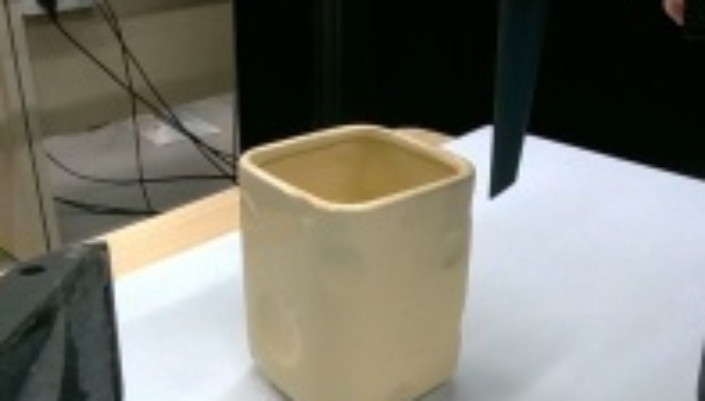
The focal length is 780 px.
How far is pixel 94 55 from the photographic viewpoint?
166.9 cm

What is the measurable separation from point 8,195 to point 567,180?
147.9 centimetres

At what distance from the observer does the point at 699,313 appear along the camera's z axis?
438mm

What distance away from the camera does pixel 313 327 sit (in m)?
0.32

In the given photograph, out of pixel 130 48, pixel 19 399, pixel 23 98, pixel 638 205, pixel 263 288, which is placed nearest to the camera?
pixel 19 399

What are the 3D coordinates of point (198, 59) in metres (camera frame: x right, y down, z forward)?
(-0.367, -0.335, 1.864)

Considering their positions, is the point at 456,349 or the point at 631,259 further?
the point at 631,259

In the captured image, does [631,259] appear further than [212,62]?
No

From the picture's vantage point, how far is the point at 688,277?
476 millimetres

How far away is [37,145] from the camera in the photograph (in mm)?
1641

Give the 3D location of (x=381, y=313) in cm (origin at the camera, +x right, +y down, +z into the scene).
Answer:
(1.1, 4.6, 31.4)

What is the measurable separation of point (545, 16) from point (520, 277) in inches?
9.83

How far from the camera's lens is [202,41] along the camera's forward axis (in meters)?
1.85

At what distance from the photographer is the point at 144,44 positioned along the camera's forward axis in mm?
1749

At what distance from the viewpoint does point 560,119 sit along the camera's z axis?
1.23 meters

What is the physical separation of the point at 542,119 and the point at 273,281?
1.00m

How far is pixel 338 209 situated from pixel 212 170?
6.632ft

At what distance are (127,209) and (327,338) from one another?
1.84 m

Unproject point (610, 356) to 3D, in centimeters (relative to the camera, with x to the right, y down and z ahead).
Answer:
(13.3, 8.1, 39.8)

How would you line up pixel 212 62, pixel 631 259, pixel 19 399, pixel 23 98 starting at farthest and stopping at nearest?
pixel 212 62
pixel 23 98
pixel 631 259
pixel 19 399

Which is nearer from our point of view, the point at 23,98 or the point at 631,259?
the point at 631,259

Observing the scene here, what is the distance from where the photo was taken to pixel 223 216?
0.59 metres

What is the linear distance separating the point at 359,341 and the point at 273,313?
0.04 metres
